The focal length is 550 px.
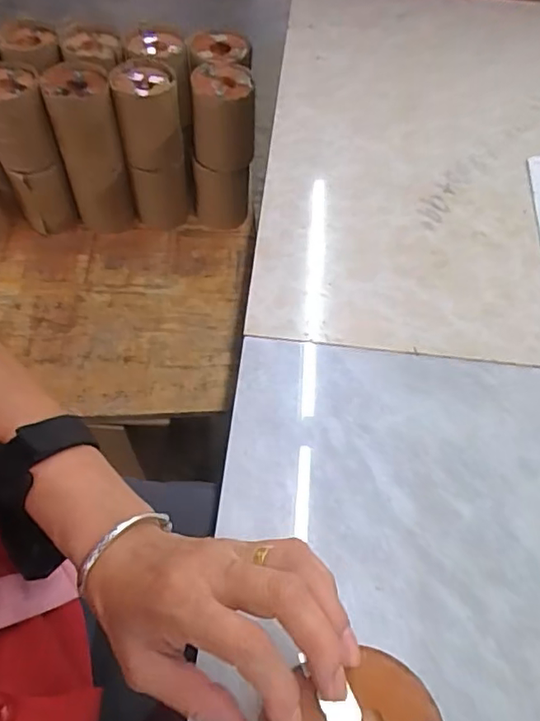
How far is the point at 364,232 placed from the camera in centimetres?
53.6

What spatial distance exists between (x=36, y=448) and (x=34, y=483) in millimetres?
19

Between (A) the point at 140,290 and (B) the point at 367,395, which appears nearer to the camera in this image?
(B) the point at 367,395

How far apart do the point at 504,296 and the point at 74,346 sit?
1.801 ft

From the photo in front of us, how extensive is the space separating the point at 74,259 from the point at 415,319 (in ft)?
1.862

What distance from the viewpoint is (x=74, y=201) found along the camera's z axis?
857 mm

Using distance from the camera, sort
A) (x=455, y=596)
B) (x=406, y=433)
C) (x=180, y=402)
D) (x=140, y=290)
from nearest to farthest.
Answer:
(x=455, y=596), (x=406, y=433), (x=180, y=402), (x=140, y=290)

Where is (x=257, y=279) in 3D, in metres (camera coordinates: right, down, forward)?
(-0.011, -0.072, 0.498)

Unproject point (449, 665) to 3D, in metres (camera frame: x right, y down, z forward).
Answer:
(0.112, 0.190, 0.332)

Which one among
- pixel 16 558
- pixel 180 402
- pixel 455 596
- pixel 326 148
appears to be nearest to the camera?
pixel 16 558

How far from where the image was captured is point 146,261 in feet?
2.792

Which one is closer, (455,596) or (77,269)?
(455,596)

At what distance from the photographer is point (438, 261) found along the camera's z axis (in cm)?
52.3

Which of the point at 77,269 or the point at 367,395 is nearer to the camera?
the point at 367,395

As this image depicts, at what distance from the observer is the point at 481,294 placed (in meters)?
0.504

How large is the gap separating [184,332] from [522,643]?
573mm

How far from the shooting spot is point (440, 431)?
1.391ft

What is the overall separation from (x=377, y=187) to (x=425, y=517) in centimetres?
34.5

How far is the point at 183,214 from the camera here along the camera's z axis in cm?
89.3

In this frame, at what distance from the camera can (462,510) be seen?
388mm

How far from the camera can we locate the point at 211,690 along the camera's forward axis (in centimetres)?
24.1

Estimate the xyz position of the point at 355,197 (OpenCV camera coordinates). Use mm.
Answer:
(86, -162, 565)

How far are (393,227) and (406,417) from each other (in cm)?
20.5
